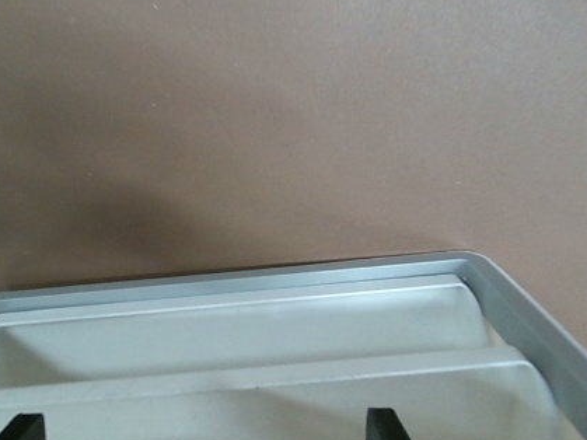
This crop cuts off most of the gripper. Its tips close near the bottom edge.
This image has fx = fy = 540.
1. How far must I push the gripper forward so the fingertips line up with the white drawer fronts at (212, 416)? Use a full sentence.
Looking down the gripper's axis, the fingertips are behind the white drawer fronts at (212, 416) by 1.3 inches.
